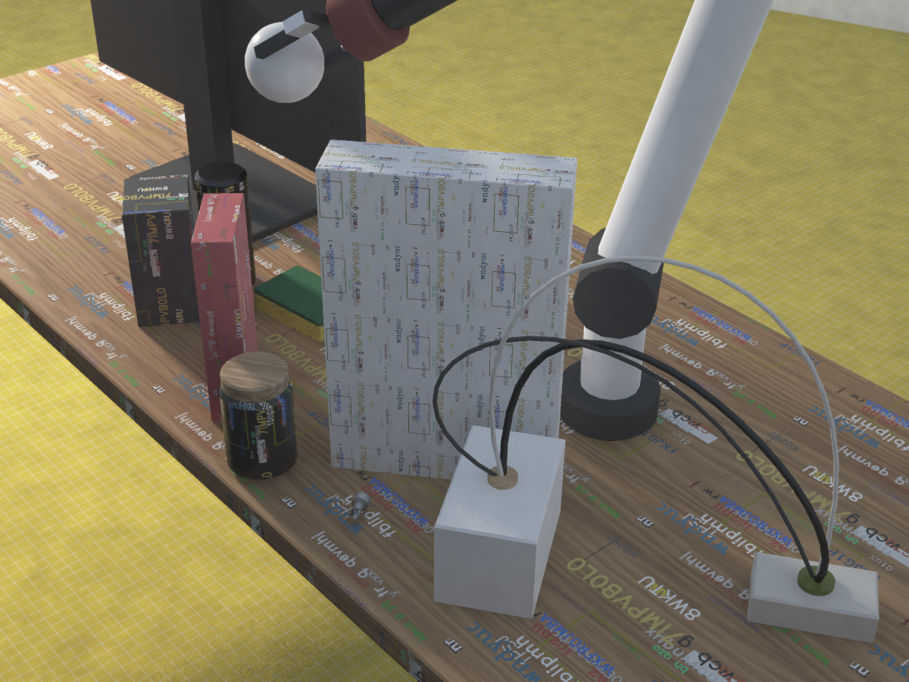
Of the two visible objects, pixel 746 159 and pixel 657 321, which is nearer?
pixel 657 321

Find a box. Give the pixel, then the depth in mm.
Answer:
(160, 248), 1327 mm

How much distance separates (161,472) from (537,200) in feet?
4.67

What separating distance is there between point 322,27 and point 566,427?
1.537ft

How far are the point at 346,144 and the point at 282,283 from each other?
364 millimetres

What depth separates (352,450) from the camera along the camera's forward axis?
3.857 feet

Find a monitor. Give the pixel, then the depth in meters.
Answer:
[223, 96], 1.507 meters

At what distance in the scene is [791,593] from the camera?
102.6 centimetres

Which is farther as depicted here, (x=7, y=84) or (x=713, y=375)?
(x=7, y=84)

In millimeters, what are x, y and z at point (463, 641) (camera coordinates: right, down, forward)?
(7, 229, 1021)

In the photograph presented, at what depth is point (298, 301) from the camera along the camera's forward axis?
136.9 centimetres

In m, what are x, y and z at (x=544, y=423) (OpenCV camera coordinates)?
(0.075, 0.069, 1.128)

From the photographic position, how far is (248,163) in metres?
1.66

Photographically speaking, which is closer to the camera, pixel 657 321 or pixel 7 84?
pixel 657 321

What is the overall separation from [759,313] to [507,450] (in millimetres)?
1764

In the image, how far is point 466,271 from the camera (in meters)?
1.06

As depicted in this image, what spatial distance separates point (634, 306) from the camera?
1146 millimetres

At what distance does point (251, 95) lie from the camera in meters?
1.48

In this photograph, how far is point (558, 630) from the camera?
1.03 metres
